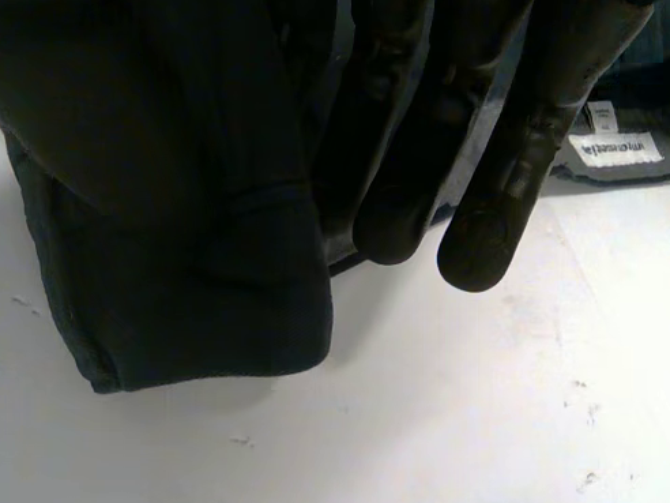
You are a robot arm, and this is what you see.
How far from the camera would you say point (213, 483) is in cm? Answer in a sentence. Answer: Judging by eye, point (213, 483) is 13 centimetres from the camera.
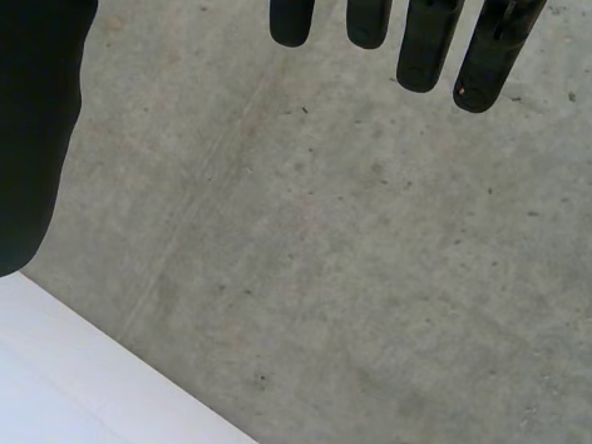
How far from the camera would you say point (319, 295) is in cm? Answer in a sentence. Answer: Judging by eye, point (319, 295) is 67 centimetres from the camera.
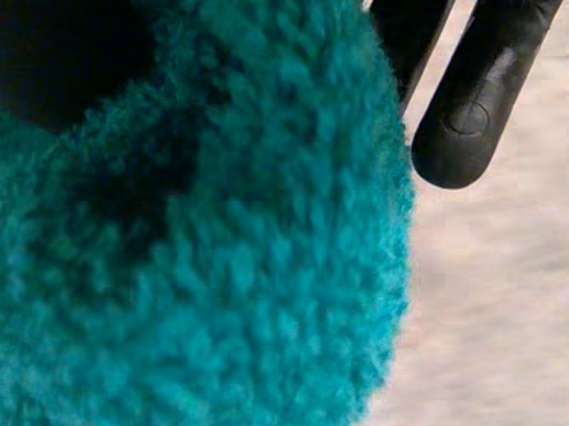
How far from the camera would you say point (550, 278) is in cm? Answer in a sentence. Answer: Judging by eye, point (550, 278) is 49 centimetres from the camera.
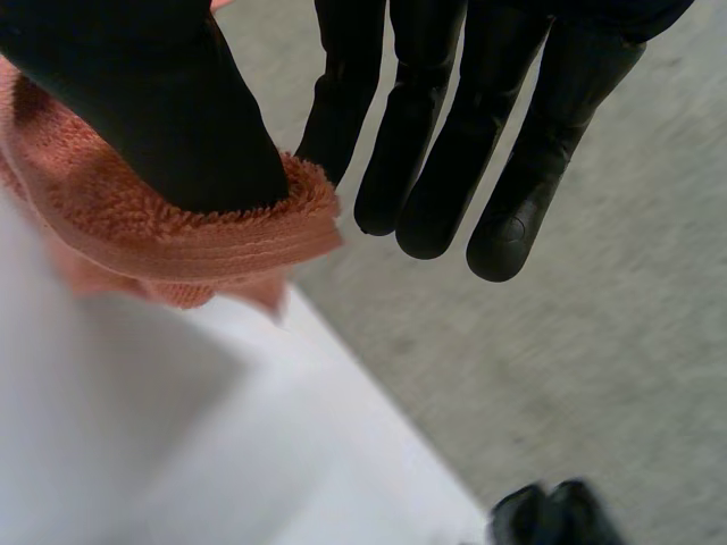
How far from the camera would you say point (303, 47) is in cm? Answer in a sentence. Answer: Judging by eye, point (303, 47) is 73 centimetres from the camera.
